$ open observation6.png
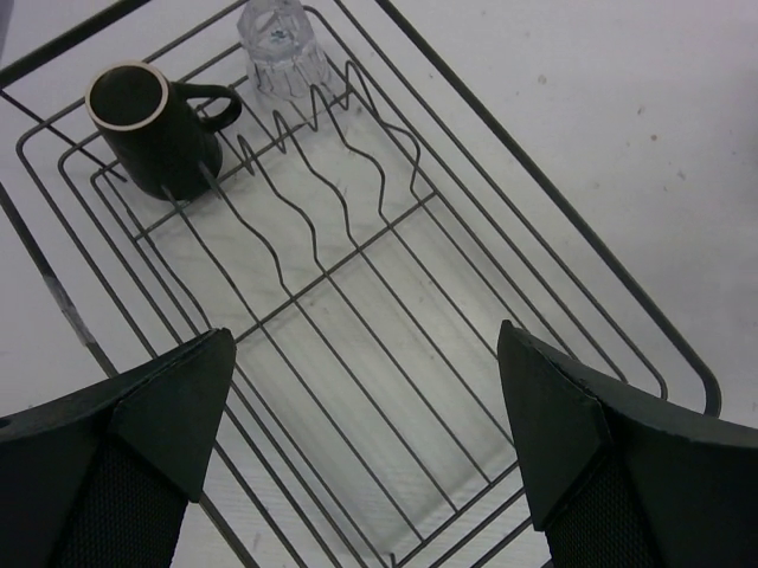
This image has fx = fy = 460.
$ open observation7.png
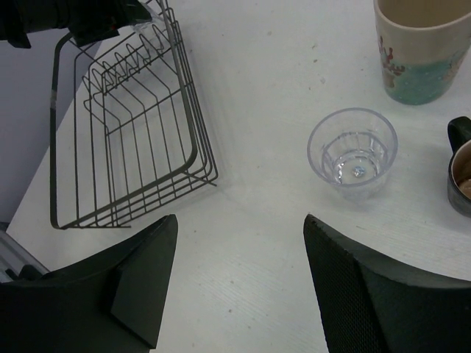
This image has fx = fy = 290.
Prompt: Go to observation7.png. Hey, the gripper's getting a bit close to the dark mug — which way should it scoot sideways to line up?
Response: right

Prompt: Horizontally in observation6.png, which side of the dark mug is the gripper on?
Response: right

